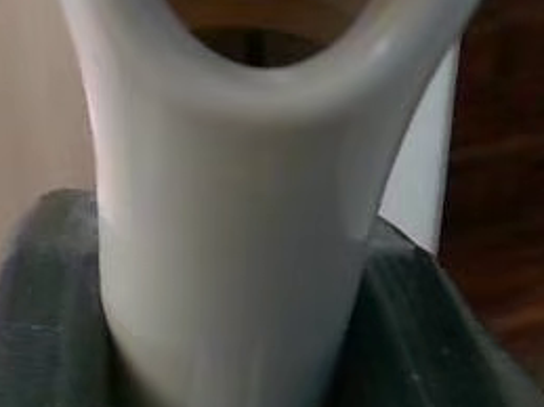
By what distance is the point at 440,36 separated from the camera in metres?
0.064

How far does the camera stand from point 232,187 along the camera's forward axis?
0.189 feet

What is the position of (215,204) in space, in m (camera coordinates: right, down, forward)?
(-0.004, 0.000, 0.059)

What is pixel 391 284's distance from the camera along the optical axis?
7.6 cm

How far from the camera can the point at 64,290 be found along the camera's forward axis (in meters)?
0.072

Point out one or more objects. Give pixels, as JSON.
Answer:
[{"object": "broom handle", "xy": [244, 168]}]

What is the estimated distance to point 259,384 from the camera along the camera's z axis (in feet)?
0.222

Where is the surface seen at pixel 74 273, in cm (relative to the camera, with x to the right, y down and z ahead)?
(-1.7, 0.6, 7.4)

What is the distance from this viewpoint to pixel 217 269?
62mm

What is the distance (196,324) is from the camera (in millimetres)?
65

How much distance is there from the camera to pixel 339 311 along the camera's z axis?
66mm
